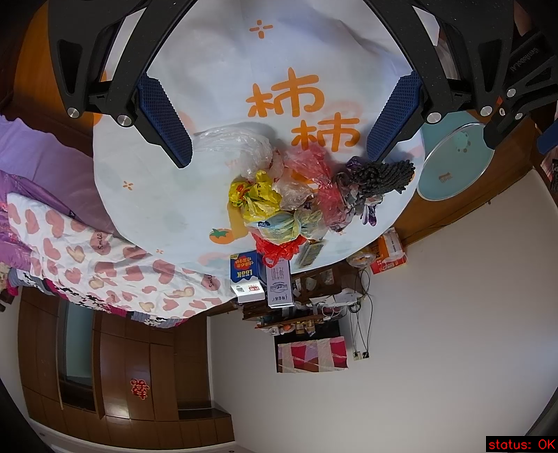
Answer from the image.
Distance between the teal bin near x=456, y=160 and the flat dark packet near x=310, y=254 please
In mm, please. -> They're about 445 mm apart.
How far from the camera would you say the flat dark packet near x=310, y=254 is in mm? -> Somewhere near 502 mm.
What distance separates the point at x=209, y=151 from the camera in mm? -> I'd estimate 252 mm.
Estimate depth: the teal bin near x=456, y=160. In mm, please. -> Depth: 382 mm.
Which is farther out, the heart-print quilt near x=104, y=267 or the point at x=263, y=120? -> It's the heart-print quilt near x=104, y=267.
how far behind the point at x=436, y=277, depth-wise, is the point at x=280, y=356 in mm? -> The point at x=280, y=356 is 705 mm farther back.
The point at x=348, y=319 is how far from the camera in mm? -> Maybe 2066 mm.
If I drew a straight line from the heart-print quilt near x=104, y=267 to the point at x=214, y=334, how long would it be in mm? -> About 3685 mm, straight-line.
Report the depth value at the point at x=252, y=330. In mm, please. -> Approximately 3020 mm.
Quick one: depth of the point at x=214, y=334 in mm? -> Its depth is about 3718 mm.
